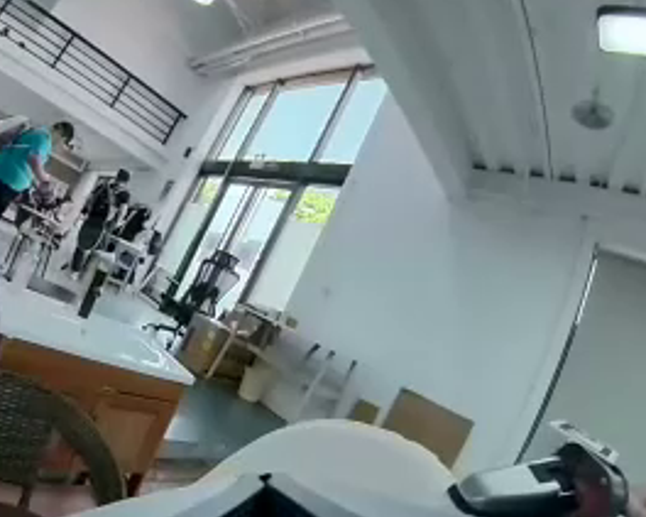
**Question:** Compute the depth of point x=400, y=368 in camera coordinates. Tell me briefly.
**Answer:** Point x=400, y=368 has a depth from the camera of 9.3 feet.

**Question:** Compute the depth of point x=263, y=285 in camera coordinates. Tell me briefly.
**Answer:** Point x=263, y=285 has a depth from the camera of 14.5 feet.

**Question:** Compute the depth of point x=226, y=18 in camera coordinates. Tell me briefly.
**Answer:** Point x=226, y=18 has a depth from the camera of 21.5 feet.

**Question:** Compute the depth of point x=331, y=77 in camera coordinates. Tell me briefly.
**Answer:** Point x=331, y=77 has a depth from the camera of 17.8 feet.

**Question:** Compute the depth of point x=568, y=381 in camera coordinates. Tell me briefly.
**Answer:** Point x=568, y=381 has a depth from the camera of 7.8 feet.

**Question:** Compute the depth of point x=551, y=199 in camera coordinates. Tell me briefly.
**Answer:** Point x=551, y=199 has a depth from the camera of 8.8 feet.

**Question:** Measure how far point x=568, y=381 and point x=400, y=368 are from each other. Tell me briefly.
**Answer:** Going straight from point x=568, y=381 to point x=400, y=368 covers 4.1 feet.

